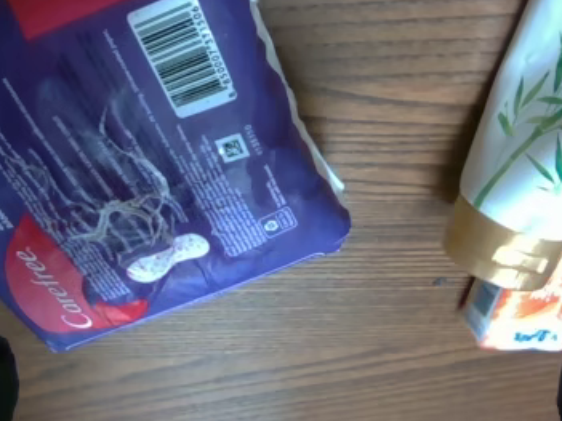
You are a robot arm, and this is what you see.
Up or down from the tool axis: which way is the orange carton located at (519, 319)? down
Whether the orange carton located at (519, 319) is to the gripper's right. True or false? true
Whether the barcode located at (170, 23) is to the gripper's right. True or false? false
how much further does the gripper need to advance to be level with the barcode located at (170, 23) around 69 mm
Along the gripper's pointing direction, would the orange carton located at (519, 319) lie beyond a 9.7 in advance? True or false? false
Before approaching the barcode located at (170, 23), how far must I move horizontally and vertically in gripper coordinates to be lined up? 27 mm to the left / 50 mm up
